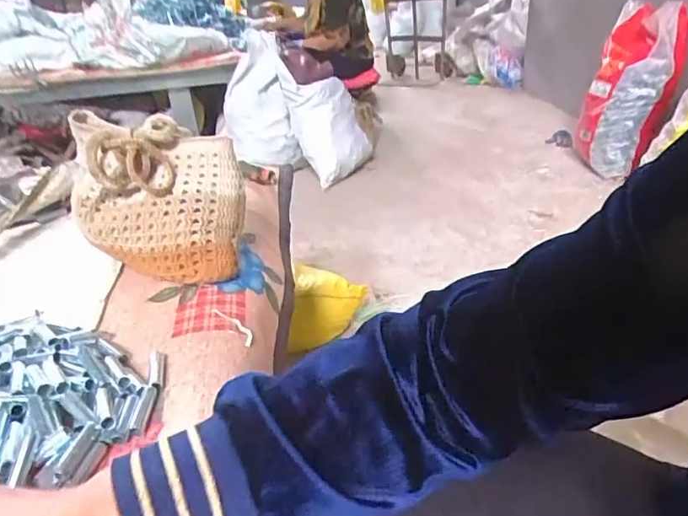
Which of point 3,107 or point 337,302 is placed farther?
point 3,107

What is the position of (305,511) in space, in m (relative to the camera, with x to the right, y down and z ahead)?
(-0.021, 0.135, 0.275)

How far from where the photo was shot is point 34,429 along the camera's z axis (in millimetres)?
386

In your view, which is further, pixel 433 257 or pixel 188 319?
pixel 433 257

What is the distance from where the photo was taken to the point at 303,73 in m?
2.196

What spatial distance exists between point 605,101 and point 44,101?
2.348 m

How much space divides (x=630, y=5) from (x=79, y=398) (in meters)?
2.633

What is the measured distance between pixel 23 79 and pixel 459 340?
256.1 centimetres

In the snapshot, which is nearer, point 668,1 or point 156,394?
point 156,394

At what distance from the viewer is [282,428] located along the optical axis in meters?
0.287

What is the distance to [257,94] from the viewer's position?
214.6 centimetres

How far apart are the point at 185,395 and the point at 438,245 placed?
127.8 cm

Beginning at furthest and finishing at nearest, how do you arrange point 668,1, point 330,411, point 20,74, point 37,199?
1. point 20,74
2. point 668,1
3. point 37,199
4. point 330,411

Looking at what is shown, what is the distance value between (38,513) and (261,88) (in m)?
2.053

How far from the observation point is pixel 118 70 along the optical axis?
6.888ft

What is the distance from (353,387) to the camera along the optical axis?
296 millimetres

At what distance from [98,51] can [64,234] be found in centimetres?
172.1

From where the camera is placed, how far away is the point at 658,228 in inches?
9.18

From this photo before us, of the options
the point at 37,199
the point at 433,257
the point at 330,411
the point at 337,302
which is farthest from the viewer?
the point at 433,257

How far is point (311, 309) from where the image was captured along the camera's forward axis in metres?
1.199

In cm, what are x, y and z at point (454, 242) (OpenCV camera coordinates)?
(35.0, -4.9, 162.6)

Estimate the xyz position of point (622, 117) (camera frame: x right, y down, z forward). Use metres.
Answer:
(1.108, -0.558, 2.047)

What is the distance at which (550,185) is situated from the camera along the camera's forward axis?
2.014 metres
